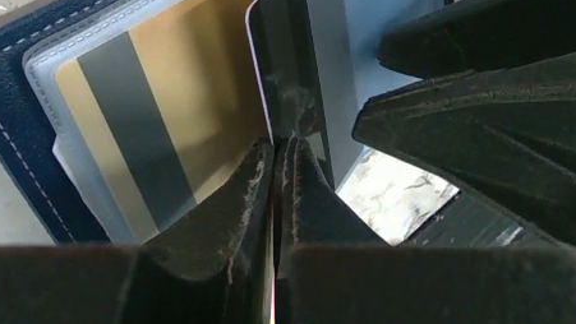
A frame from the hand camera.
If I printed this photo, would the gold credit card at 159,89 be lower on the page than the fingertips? Nope
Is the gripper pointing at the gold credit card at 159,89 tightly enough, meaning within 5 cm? Yep
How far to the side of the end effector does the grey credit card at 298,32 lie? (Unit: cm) Right 0.4 cm
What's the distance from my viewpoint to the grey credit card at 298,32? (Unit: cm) Around 15.5 cm
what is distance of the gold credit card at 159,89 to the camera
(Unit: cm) Around 13.6 cm
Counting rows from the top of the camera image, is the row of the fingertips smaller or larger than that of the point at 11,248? Smaller
